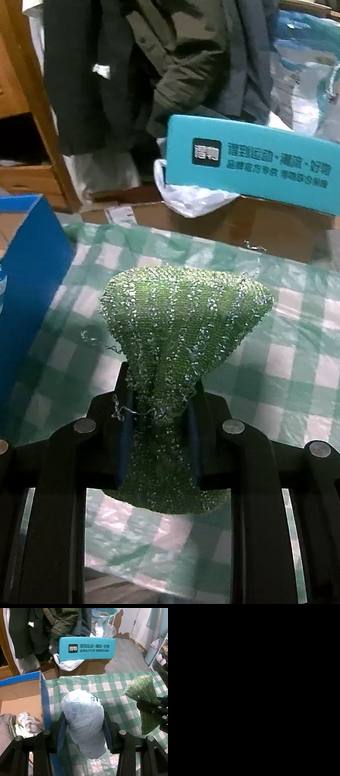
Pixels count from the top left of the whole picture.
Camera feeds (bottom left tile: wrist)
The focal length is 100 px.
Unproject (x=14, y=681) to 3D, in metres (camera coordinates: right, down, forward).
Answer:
(-0.219, -0.029, 0.247)

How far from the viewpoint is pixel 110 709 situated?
1.126ft

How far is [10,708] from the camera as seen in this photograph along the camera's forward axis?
0.949 ft

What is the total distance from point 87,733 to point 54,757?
0.146m

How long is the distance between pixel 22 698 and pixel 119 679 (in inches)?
16.31

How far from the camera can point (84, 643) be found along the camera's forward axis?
1.586ft

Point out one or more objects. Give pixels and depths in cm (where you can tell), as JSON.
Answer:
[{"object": "teal carton", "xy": [87, 649], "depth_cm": 51.0}, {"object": "open cardboard box", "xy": [44, 695]}, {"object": "crumpled white plastic bag", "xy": [84, 721], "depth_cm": 9.5}]

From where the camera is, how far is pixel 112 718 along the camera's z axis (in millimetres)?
325

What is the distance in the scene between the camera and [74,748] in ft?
0.788

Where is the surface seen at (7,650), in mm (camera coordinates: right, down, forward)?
(-590, -309, 526)

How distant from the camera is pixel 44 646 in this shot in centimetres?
50.3

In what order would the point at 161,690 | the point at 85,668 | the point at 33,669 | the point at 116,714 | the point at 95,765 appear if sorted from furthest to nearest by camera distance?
1. the point at 33,669
2. the point at 85,668
3. the point at 161,690
4. the point at 116,714
5. the point at 95,765

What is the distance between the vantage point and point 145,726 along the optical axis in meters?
0.146

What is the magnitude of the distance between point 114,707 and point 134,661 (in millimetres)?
1110

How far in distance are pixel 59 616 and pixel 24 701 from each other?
0.444 m

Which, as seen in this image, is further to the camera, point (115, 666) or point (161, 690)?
point (115, 666)

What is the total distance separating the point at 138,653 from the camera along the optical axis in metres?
1.322

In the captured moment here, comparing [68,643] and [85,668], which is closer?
[68,643]
